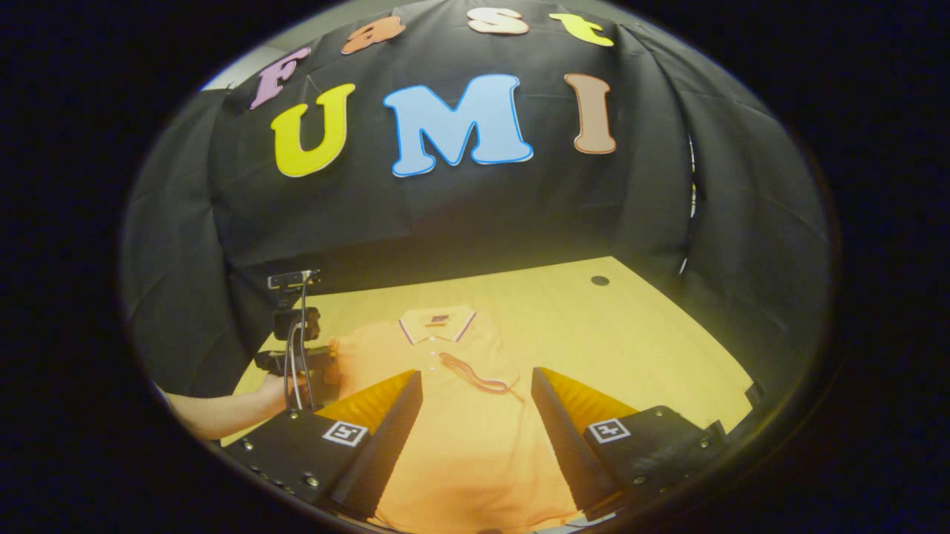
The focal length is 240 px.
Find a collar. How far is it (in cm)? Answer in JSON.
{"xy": [427, 323], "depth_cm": 51.6}
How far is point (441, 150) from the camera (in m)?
0.493
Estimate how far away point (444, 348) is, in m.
0.446
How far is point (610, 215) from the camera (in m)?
0.641
